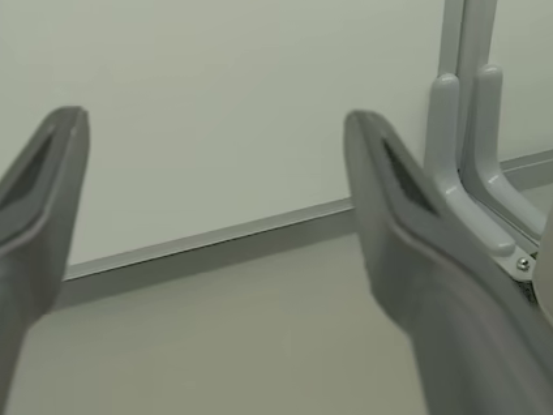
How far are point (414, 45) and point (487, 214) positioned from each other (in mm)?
254

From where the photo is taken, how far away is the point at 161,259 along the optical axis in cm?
88.0

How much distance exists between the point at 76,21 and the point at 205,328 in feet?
1.28

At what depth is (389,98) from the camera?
0.81 metres

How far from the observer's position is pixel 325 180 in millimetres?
844

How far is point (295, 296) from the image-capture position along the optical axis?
2.735 ft

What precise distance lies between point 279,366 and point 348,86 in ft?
1.08

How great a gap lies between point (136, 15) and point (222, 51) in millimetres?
107

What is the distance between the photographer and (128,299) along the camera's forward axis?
82.4cm

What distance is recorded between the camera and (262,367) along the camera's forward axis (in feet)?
2.44

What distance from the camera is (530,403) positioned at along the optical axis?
2.69 inches

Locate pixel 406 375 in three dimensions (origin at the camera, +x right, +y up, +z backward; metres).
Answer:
(0.136, -0.175, -0.742)

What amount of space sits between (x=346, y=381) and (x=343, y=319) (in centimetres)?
8.7

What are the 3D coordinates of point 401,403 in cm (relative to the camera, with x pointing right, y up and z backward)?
(12.5, -19.7, -71.3)

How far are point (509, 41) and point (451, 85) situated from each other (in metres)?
0.10

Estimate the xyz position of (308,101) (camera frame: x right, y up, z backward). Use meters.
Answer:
(0.039, 0.127, -0.769)

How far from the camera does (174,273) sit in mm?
860

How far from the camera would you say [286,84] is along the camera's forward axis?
29.23 inches
